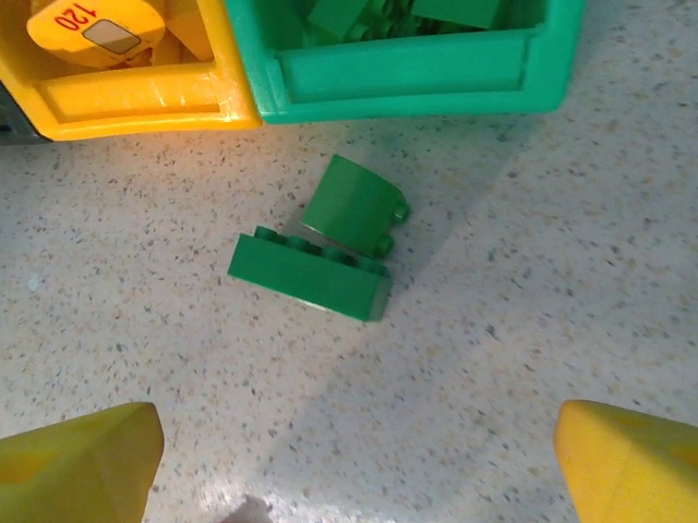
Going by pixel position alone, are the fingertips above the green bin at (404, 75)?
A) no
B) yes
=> A) no
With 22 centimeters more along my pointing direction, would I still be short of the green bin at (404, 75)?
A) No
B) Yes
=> A) No
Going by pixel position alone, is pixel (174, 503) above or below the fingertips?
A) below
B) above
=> A) below
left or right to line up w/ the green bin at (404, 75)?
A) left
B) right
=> B) right
